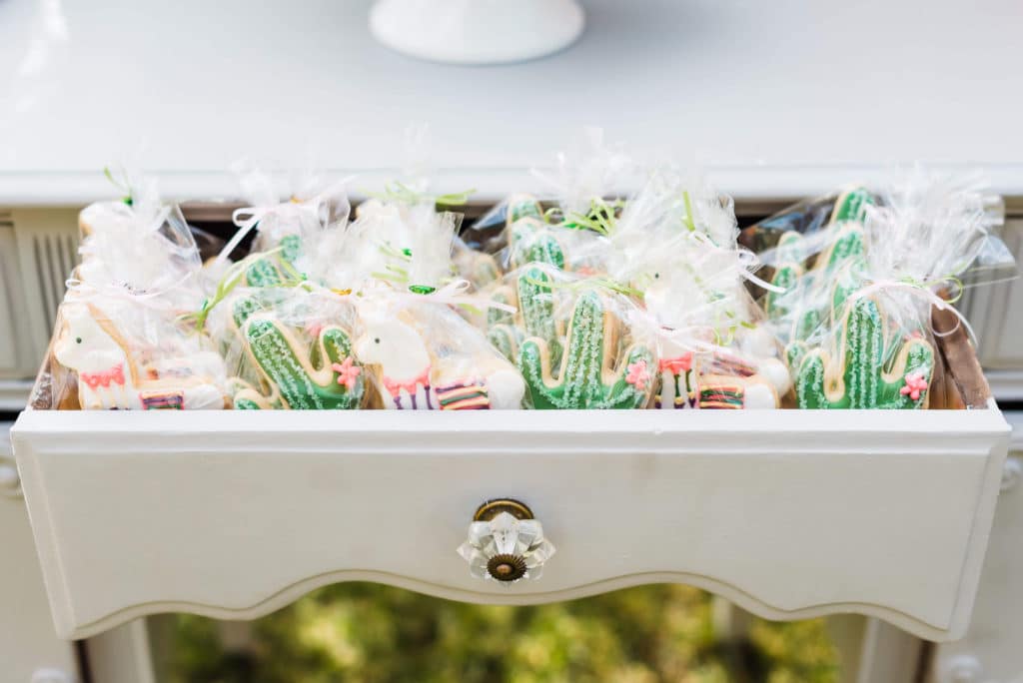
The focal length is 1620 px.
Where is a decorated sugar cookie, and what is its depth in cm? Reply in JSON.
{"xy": [123, 372], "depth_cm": 90.4}
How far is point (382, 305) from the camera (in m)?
0.901
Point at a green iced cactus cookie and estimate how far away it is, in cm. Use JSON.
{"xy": [865, 366], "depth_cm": 92.7}
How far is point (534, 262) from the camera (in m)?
0.978
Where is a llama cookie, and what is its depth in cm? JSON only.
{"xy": [435, 370], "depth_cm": 91.3}
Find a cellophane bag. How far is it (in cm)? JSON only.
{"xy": [693, 297], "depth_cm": 94.2}
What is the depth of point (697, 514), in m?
0.893
